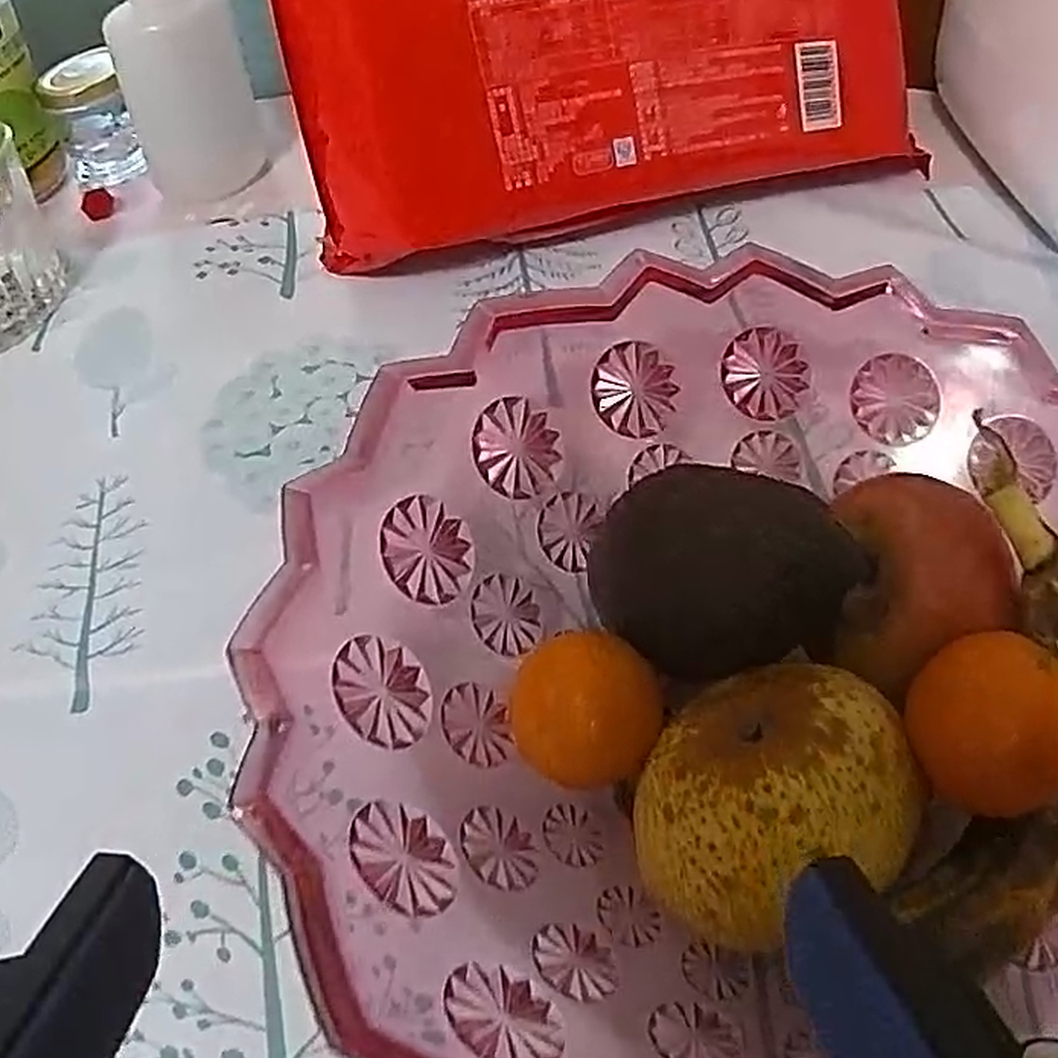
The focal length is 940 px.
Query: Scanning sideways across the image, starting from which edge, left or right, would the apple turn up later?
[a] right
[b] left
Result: b
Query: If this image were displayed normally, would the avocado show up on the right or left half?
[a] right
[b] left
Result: a
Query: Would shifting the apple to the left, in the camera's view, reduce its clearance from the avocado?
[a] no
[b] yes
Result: b
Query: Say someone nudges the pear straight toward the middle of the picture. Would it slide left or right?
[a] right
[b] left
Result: b
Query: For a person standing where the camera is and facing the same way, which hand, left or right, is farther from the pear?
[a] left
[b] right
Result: a
